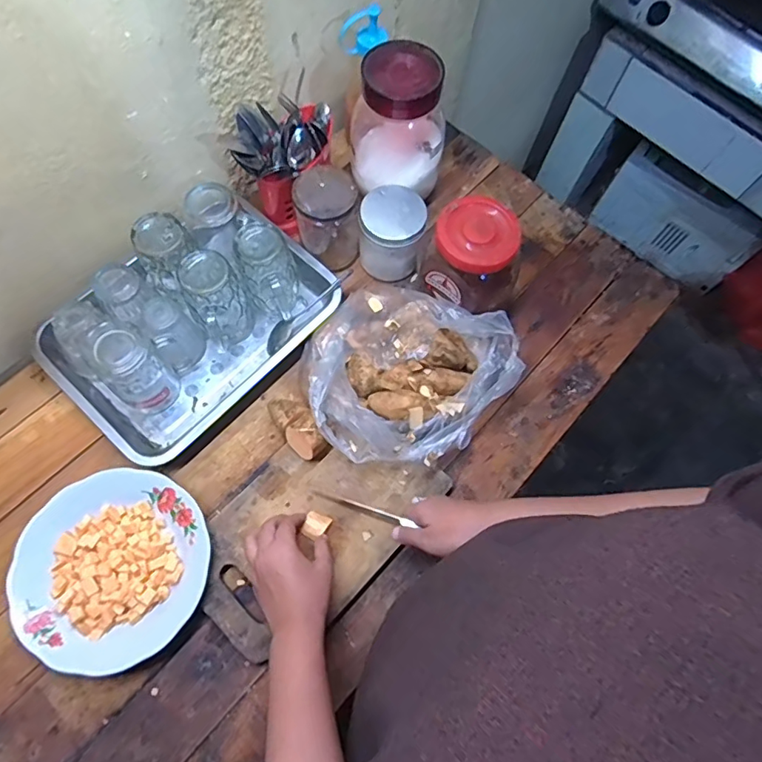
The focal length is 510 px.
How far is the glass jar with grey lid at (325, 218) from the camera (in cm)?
70.6
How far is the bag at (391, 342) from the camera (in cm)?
65.4
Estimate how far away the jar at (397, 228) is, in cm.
71.9
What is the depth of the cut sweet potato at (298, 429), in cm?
64.0
